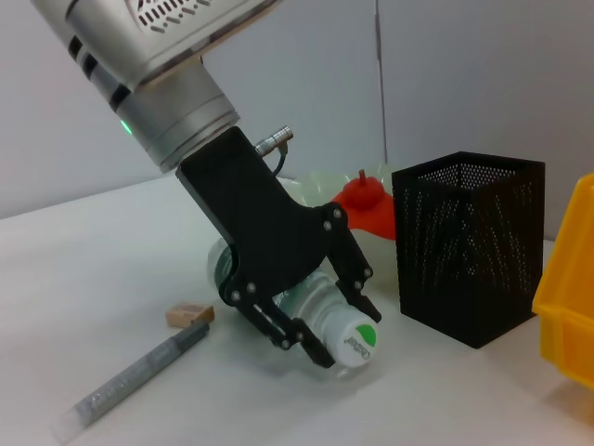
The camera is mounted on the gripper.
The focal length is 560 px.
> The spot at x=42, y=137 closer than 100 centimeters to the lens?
Yes.
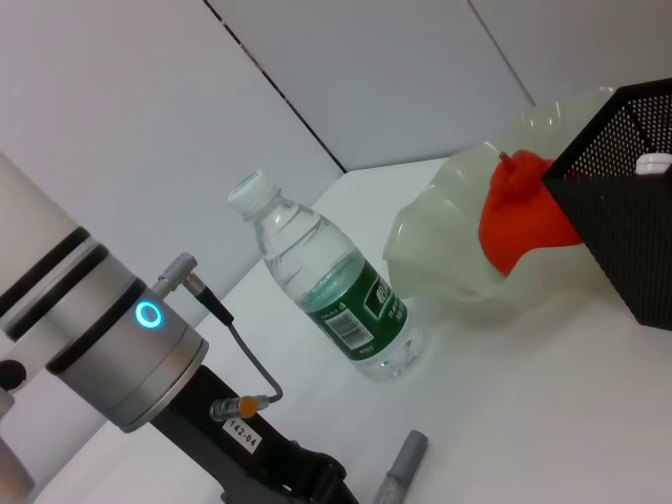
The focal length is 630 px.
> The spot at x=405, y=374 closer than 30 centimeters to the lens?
No.
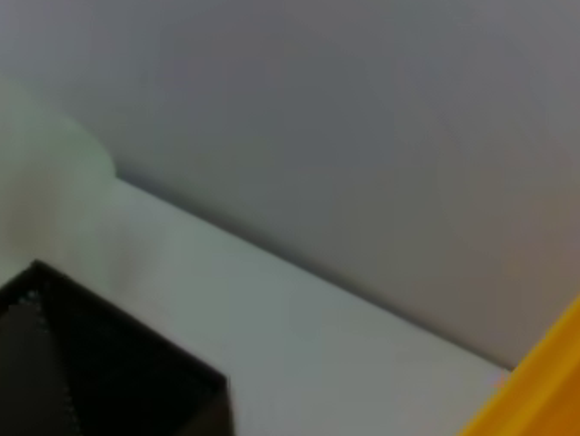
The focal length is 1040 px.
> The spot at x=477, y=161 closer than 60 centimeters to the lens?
Yes.
